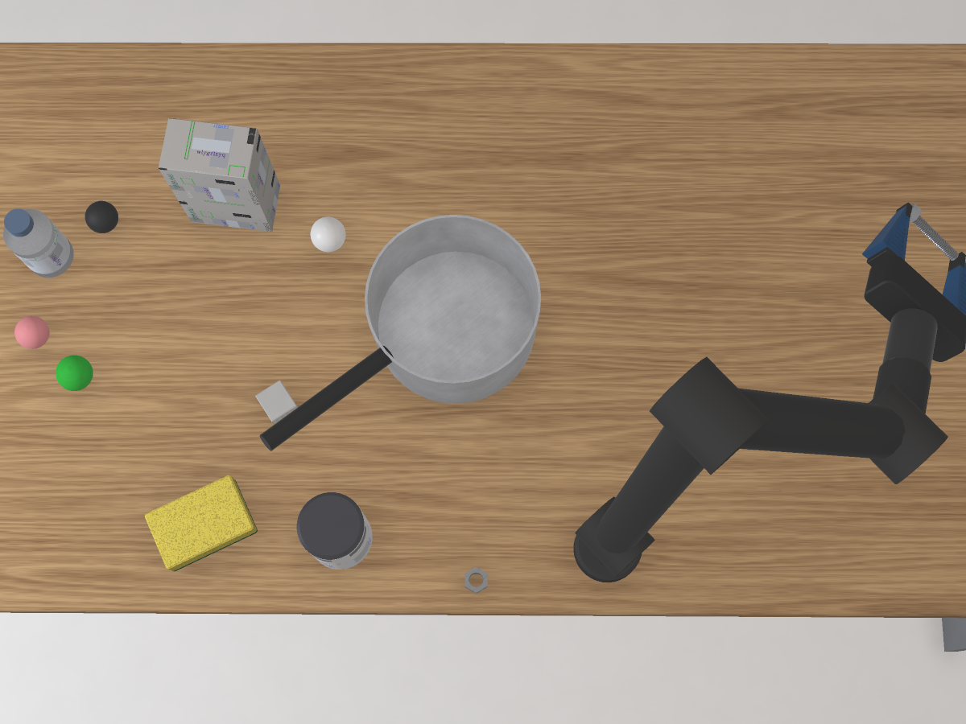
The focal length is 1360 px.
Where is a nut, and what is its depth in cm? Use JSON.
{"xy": [470, 574], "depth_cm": 156.7}
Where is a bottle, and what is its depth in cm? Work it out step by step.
Position in the image: (37, 242)
Opposite edges: (19, 258), (54, 224)
Size in pixels = sqrt((54 - 19)^2 + (258 - 224)^2) = 49 px
Real size: about 5.6 cm
Depth = focal length * real size / size in pixels = 1360 * 5.6 / 49 = 155.4 cm
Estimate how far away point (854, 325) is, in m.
1.652
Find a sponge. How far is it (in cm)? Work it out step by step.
Position in the image: (200, 523)
Opposite edges: (156, 544), (245, 502)
Size in pixels = sqrt((245 - 156)^2 + (544 - 502)^2) = 98 px
Real size: about 11.1 cm
Depth = focal length * real size / size in pixels = 1360 * 11.1 / 98 = 154.0 cm
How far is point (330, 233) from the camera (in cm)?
164.4
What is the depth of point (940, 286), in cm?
166.4
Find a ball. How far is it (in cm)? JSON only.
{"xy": [31, 332], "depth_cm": 162.0}
